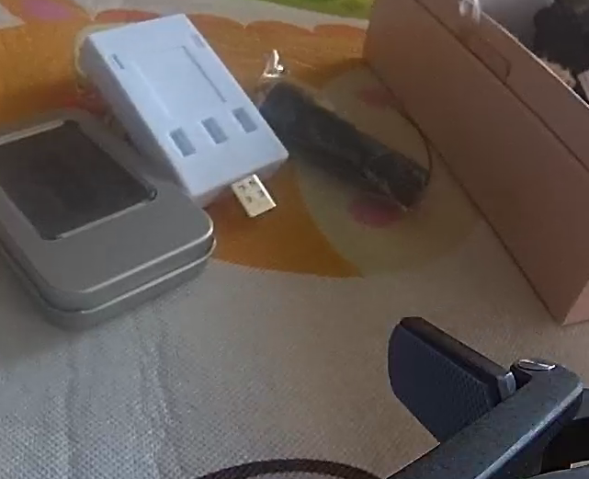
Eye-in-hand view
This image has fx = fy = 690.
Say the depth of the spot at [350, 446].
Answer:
18.7 cm
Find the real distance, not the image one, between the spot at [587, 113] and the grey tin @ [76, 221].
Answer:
17.1 cm
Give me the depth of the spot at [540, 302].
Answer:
24.6 cm
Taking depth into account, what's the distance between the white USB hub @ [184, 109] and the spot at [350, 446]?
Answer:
13.2 cm
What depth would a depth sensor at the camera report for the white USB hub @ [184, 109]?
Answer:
24.4 cm
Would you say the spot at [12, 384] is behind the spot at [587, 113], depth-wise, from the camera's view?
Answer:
No
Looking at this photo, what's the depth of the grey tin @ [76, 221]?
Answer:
20.6 cm
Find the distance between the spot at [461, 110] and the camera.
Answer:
28.5 cm
